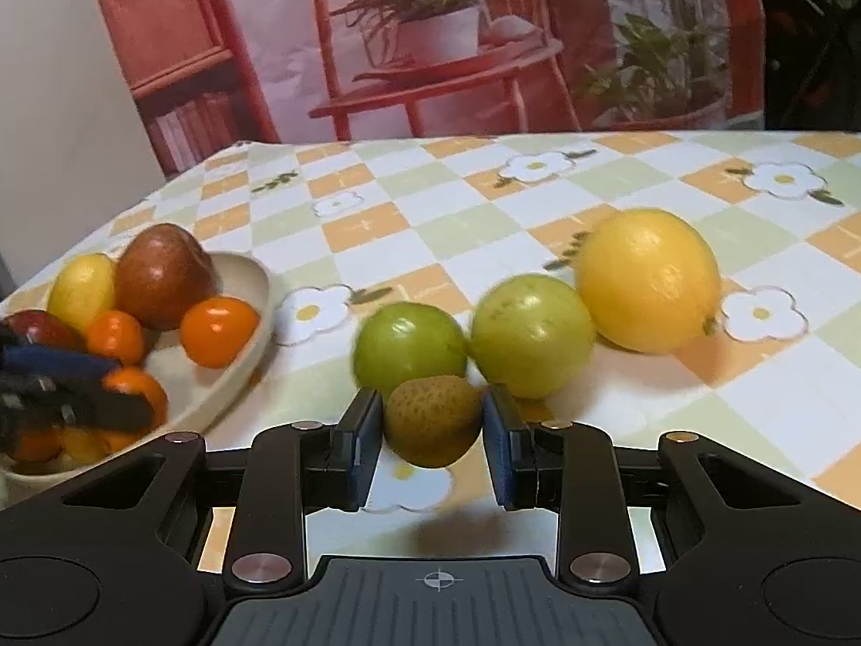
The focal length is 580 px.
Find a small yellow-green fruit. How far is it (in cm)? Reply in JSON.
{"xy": [430, 423], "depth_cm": 13.7}
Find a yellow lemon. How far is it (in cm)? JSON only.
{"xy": [83, 291], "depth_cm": 30.2}
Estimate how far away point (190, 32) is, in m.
0.805
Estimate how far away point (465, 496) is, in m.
0.186
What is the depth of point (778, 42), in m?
1.063
